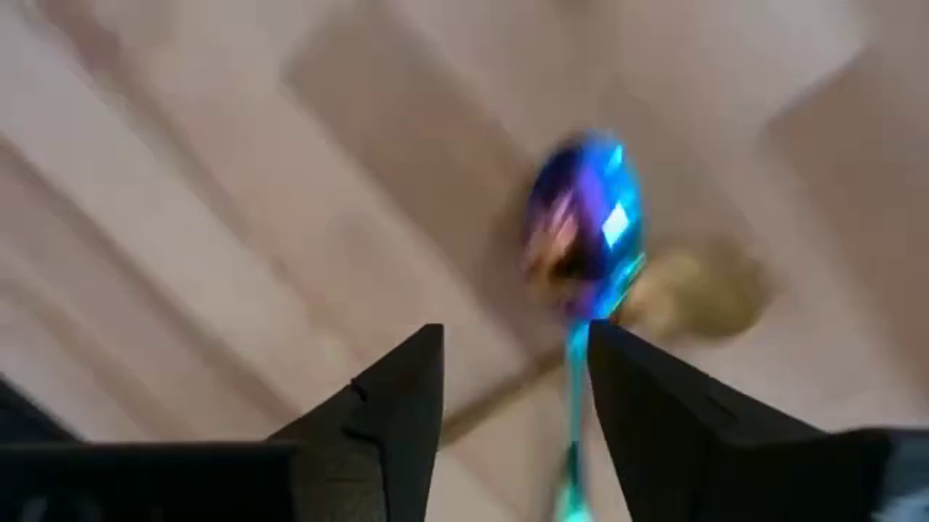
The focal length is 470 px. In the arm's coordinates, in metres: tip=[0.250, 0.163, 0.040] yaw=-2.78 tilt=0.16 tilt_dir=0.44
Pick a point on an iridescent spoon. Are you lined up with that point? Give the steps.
Iridescent spoon: at (590, 218)
Going straight down, the gripper lands at: (527, 276)
Error right in the image ≈ 0.016 m
Error up in the image ≈ 0.021 m
Image right, in the arm's axes = (cos(yaw), sin(yaw)) = (cos(-2.78), sin(-2.78)) = (-0.935, -0.354)
Image up, in the arm's axes = (-sin(yaw), cos(yaw)) = (0.354, -0.935)
Move = error right * image right + error up * image up = 0.016 * (-0.935, -0.354) + 0.021 * (0.354, -0.935) = (-0.008, -0.025) m
Target = tip + move = (0.250, 0.163) + (-0.008, -0.025) = (0.242, 0.138) m
Length of the move = sqrt((-0.008)^2 + (-0.025)^2) = 0.026 m
Lined up (within 0.02 m)? 0.026 >= 0.02, so no
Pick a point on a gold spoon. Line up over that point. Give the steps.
Gold spoon: at (709, 290)
Going straight down, the gripper lands at: (527, 276)
Error right in the image ≈ 0.059 m
Error up in the image ≈ -0.007 m
Image right, in the arm's axes = (cos(yaw), sin(yaw)) = (cos(-2.78), sin(-2.78)) = (-0.935, -0.354)
Image up, in the arm's axes = (-sin(yaw), cos(yaw)) = (0.354, -0.935)
Move = error right * image right + error up * image up = 0.059 * (-0.935, -0.354) + (-0.007) * (0.354, -0.935) = (-0.058, -0.014) m
Target = tip + move = (0.250, 0.163) + (-0.058, -0.014) = (0.192, 0.149) m
Length of the move = sqrt((-0.058)^2 + (-0.014)^2) = 0.060 m
Already lined up (within 0.02 m)? 0.060 >= 0.02, so no
